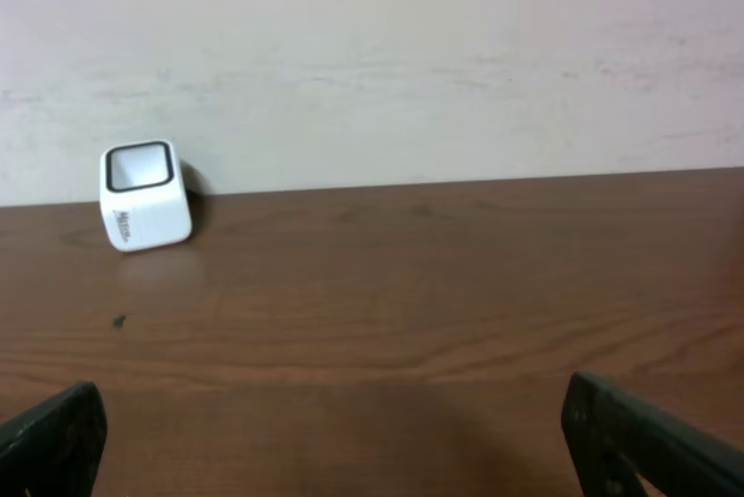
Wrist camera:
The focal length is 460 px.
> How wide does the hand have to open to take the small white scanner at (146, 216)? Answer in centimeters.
Approx. 8.5 cm.
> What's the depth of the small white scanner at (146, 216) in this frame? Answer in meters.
Approx. 0.477 m.
